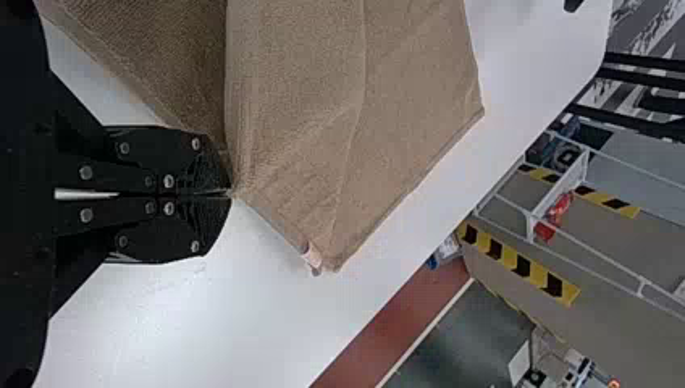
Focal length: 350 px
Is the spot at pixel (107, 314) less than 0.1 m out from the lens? Nope
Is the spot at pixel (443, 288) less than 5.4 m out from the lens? Yep
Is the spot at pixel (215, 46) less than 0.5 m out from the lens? Yep
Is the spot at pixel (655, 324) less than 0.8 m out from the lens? Nope
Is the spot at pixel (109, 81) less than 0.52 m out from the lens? Yep
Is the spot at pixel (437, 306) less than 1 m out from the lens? Nope
